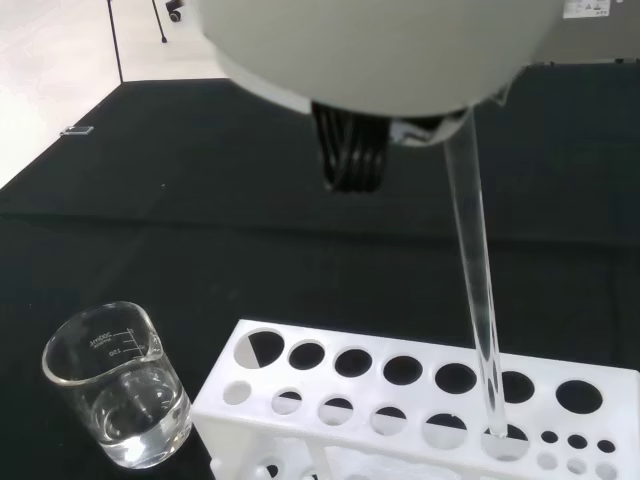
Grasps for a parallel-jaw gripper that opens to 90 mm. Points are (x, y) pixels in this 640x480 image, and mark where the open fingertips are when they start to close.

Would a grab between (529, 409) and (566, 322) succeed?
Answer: No

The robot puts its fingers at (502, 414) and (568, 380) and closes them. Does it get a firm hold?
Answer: No

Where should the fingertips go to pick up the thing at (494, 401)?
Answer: [[459, 395], [531, 414]]

